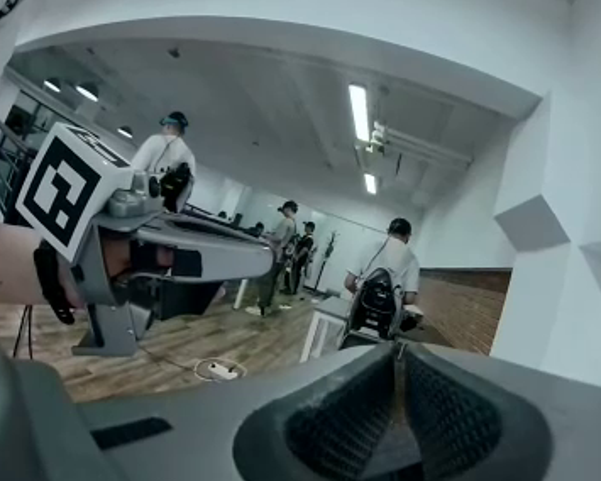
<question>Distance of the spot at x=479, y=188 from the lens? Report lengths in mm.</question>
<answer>2142 mm</answer>
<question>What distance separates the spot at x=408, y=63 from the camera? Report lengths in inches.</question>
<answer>40.8 in</answer>
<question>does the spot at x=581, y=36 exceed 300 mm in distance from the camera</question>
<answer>yep</answer>
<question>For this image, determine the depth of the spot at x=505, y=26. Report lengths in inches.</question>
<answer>31.2 in</answer>
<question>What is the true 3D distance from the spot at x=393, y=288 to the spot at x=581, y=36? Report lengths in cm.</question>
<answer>198.2 cm</answer>
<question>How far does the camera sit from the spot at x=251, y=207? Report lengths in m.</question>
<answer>6.055 m</answer>
